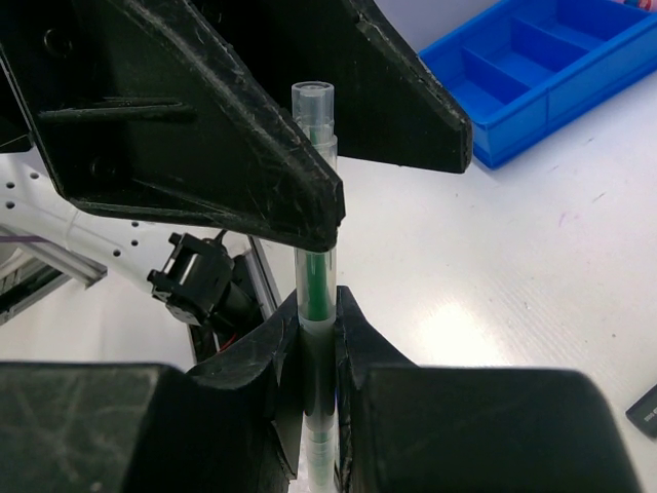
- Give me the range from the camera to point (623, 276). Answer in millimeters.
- It's roughly 384mm from the lens.
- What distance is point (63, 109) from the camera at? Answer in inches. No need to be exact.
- Depth: 4in.
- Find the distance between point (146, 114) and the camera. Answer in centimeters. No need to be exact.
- 9cm.
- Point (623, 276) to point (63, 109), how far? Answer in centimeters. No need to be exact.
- Estimated: 45cm.
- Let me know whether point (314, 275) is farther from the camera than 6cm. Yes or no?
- yes
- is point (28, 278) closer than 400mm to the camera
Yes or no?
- no
